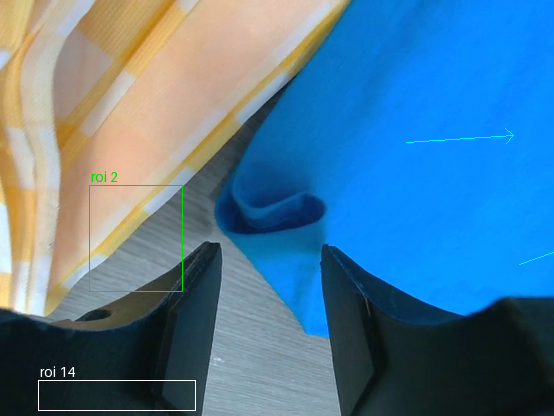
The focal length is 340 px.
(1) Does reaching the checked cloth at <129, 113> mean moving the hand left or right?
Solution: left
